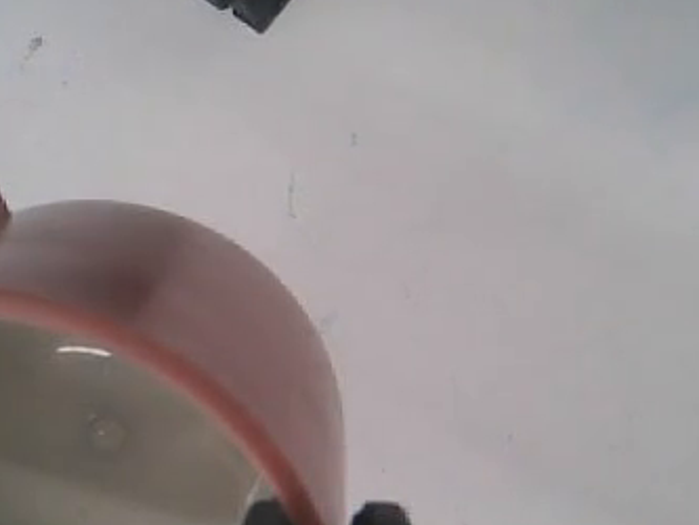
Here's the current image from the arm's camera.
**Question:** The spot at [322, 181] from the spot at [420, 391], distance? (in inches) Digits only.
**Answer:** 2.7

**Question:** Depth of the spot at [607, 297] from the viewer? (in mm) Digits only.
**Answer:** 271

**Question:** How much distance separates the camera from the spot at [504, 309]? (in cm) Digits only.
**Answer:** 27.7

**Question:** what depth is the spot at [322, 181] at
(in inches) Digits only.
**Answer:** 11.9

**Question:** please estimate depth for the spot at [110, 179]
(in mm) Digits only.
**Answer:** 319

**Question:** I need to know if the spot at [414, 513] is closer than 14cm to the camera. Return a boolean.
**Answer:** false

